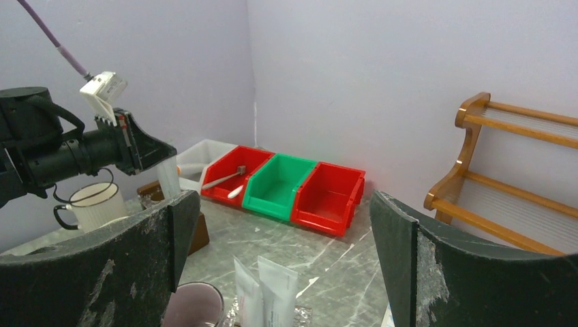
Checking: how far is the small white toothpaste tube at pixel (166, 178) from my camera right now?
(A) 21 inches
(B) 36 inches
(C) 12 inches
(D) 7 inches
A
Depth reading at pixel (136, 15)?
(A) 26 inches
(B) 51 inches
A
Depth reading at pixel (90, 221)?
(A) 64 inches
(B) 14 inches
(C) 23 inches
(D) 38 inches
C
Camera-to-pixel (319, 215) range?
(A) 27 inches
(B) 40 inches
A
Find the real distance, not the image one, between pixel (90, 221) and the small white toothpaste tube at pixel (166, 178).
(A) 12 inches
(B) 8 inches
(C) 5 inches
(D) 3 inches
B
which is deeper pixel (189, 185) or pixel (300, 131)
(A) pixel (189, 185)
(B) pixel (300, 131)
B
